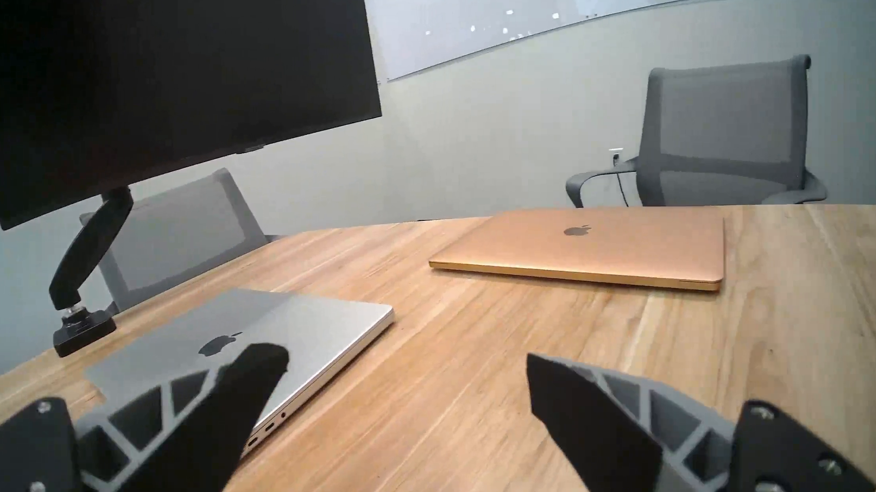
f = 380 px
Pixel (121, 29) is 42.0 cm above the work surface.
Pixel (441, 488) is 0.0 cm above the work surface.
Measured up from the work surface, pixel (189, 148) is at 22.9 cm.
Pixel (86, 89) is 34.4 cm above the work surface.
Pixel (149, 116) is 28.9 cm above the work surface.
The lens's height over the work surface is 18.2 cm.
